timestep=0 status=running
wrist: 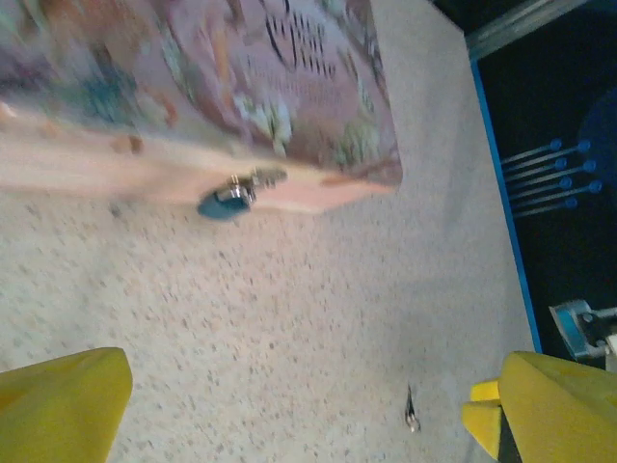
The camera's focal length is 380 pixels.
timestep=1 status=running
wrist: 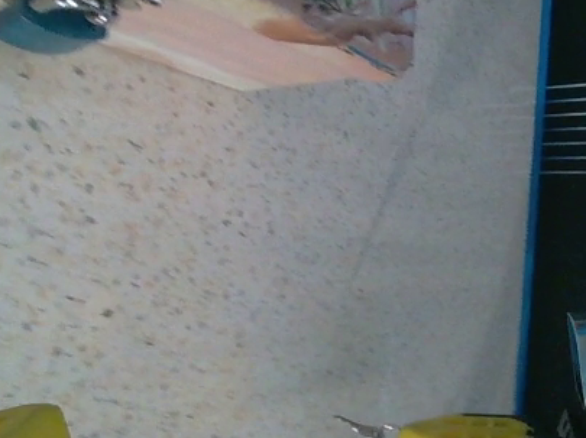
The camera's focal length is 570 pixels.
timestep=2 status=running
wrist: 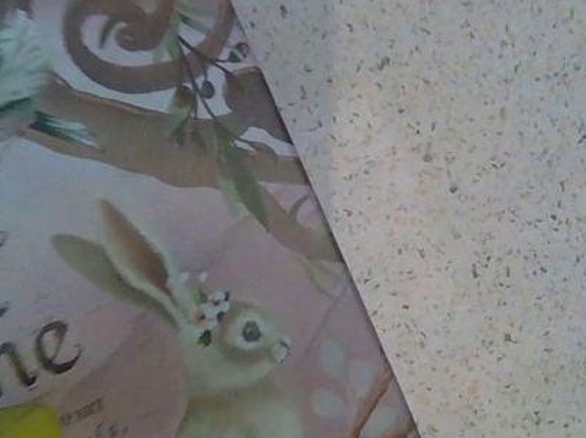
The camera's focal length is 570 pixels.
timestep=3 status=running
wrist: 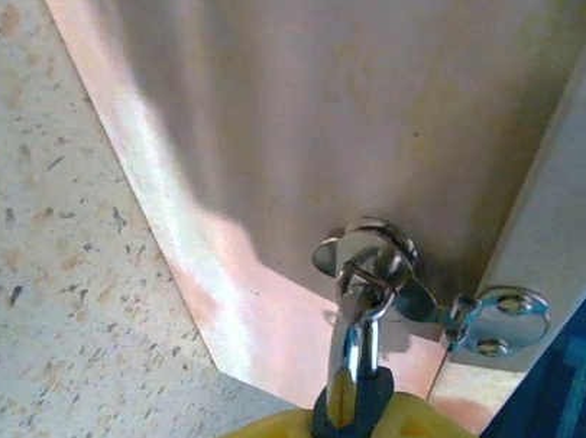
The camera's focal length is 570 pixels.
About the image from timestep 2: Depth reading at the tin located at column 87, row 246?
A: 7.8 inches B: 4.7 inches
B

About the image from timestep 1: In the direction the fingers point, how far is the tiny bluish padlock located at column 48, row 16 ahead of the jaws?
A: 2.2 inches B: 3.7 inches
B

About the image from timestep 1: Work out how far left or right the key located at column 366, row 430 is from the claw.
right: 0.7 inches

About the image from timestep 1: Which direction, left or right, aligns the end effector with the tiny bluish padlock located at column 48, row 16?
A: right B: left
B

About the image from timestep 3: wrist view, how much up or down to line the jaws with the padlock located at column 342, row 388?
up: 0.5 inches

